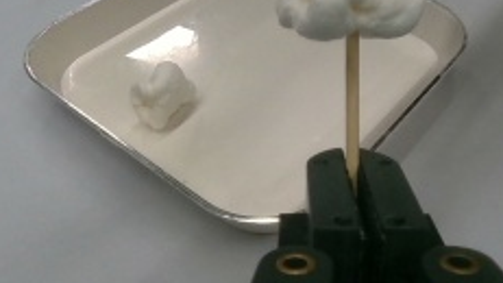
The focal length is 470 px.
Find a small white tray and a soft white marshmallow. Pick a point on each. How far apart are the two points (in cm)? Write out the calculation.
Small white tray: at (190, 14), depth ≈ 24.2 cm
Soft white marshmallow: at (164, 90), depth ≈ 18.1 cm
Gap across the image ≈ 4.9 cm
Depth gap = 24.2 - 18.1 = 6.1 cm
Distance = sqrt(gap across the image^2 + depth gap^2) = sqrt(4.9^2 + 6.1^2) = 7.8 cm
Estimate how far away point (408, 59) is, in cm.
22.3
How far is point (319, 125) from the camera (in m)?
0.194
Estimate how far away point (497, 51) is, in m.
0.232
